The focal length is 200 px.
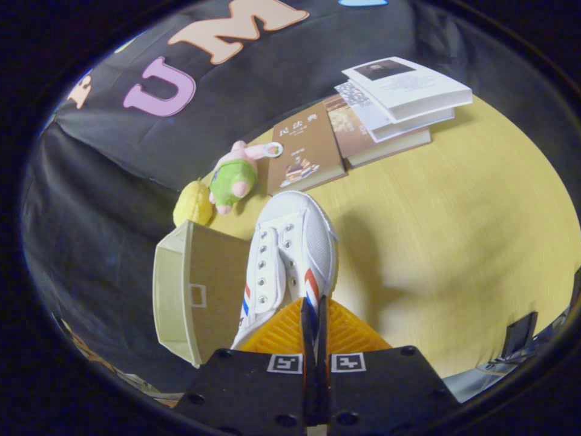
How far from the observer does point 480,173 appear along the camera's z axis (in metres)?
0.19

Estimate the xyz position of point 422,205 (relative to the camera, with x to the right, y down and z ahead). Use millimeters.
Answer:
(194, -23, 249)

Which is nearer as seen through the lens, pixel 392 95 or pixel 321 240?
pixel 321 240

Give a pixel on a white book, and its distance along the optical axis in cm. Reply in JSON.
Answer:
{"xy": [408, 91], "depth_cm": 20.9}

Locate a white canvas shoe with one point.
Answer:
(290, 254)

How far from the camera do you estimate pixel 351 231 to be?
0.31 meters

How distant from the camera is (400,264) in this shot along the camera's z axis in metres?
0.24

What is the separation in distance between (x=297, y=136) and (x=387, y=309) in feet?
1.46

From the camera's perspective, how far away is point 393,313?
227 mm

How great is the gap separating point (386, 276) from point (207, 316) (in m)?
0.28

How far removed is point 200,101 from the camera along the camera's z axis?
55.7cm

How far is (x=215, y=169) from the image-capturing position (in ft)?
1.51

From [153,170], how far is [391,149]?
1018mm

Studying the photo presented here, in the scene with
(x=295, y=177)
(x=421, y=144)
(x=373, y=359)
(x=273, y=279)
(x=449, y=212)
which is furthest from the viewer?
(x=295, y=177)

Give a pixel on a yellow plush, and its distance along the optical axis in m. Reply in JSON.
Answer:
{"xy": [194, 204], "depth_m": 0.555}

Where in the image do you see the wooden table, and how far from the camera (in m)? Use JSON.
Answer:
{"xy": [469, 241], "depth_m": 0.187}

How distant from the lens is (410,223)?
0.25 meters

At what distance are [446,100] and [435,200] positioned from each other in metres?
0.19

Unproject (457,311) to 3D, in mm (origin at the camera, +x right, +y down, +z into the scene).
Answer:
(221, 145, 166)

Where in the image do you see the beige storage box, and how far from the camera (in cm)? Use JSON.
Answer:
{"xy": [194, 297], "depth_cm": 24.5}

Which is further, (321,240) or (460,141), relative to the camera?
(460,141)

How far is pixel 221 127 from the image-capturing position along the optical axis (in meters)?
0.69

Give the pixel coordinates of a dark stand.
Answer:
[520,332]
